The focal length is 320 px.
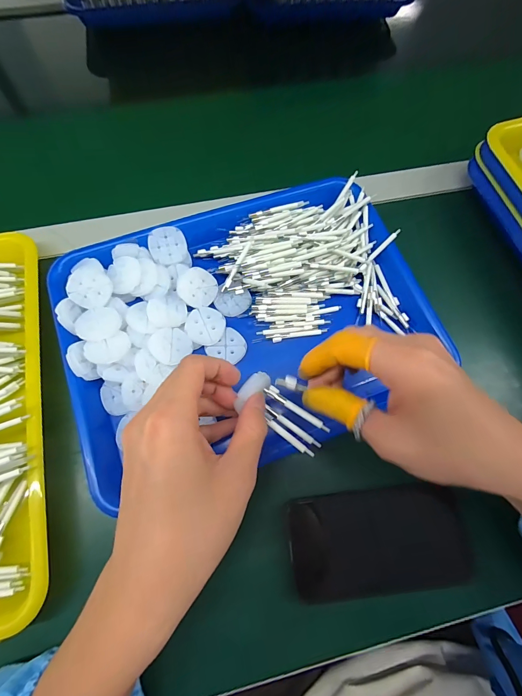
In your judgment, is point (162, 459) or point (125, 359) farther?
point (125, 359)

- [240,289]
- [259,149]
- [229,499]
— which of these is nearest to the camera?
[229,499]

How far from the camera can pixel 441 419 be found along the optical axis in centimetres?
17.7

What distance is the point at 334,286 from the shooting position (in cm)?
32.4

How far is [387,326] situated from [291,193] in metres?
0.173

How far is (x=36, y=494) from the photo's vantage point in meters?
0.243

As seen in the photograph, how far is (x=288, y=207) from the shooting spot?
341 mm

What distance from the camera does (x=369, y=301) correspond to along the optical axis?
326mm

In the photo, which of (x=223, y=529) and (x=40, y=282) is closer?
(x=223, y=529)

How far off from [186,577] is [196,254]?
272 millimetres

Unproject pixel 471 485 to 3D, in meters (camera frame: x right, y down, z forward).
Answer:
(0.116, 0.076, 0.179)

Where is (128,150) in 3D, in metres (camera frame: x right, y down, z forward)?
(-0.296, -0.442, 0.725)

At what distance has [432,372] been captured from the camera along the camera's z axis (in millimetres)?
173

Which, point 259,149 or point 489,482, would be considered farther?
point 259,149

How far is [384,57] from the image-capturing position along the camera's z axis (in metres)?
0.534

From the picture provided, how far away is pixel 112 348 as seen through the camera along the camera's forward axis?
273 millimetres

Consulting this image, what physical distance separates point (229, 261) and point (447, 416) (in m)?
0.237

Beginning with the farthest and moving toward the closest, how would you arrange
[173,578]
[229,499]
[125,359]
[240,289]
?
[240,289] → [125,359] → [229,499] → [173,578]

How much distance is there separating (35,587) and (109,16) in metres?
0.656

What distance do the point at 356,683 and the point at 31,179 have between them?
100.6 cm

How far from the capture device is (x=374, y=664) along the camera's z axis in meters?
0.317

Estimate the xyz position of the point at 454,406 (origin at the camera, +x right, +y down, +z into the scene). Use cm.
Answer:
(10.4, 3.1, 17.5)

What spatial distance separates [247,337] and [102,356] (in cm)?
12.6
